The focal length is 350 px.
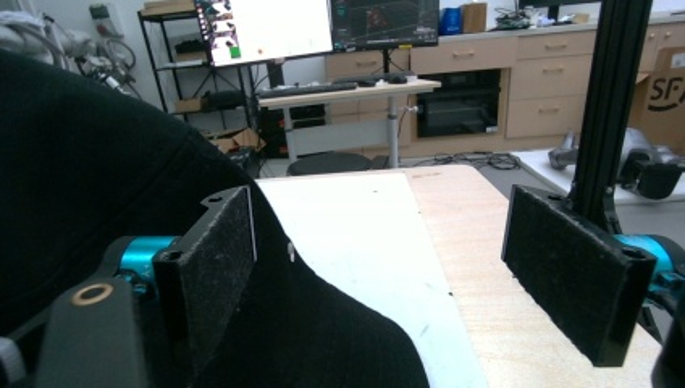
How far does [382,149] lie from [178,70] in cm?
206.6

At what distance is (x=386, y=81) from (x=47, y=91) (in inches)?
68.40

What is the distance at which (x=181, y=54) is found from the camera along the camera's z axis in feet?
9.975

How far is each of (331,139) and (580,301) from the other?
2015mm

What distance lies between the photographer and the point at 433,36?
177.4 cm

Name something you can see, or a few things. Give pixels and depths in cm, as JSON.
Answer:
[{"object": "cardboard box", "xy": [664, 76], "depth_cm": 208.0}]

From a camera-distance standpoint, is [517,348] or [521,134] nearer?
[517,348]

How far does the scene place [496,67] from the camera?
244.2 cm

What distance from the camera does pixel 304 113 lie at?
2725 mm

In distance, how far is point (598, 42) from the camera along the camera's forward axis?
0.954 metres

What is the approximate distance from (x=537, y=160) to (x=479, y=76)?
29.18 inches

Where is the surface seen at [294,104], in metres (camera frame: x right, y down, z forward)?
(-0.202, -0.379, 1.494)

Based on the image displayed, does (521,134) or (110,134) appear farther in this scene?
(521,134)

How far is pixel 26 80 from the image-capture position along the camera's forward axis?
91 millimetres

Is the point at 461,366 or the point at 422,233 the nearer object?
the point at 461,366

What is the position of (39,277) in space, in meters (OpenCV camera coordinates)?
(-0.079, 0.022, 0.091)

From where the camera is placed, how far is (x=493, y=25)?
252.1 cm

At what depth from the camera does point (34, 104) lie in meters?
0.090
